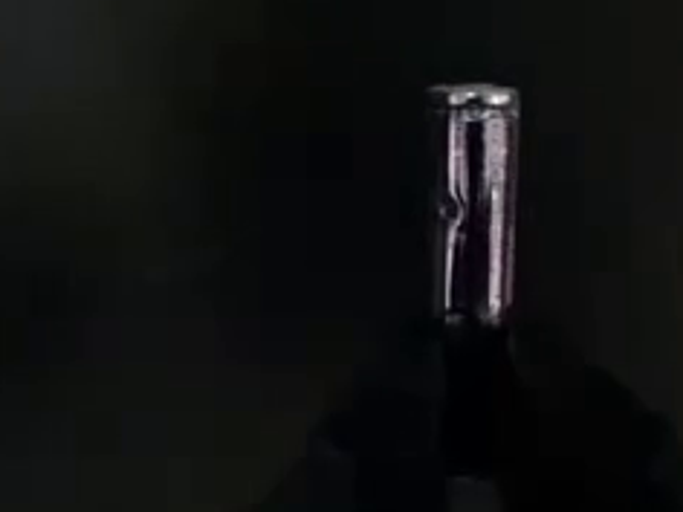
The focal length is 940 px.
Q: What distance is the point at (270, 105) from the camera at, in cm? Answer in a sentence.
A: The z-distance from the camera to the point at (270, 105) is 15.3 cm.
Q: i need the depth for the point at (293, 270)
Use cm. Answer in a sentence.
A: The camera sees the point at (293, 270) at a depth of 15.8 cm.
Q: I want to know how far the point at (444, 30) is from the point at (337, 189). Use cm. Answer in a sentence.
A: The distance of the point at (444, 30) from the point at (337, 189) is about 3.2 cm.
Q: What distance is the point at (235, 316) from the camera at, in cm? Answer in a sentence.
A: Looking through the camera, the point at (235, 316) is about 15.9 cm away.
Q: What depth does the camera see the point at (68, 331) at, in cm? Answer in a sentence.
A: The point at (68, 331) has a depth from the camera of 15.7 cm.
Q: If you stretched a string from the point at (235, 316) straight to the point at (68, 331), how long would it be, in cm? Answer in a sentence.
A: The real-world distance between the point at (235, 316) and the point at (68, 331) is approximately 2.7 cm.
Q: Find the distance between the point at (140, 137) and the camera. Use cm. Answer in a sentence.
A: The camera sees the point at (140, 137) at a depth of 15.2 cm.
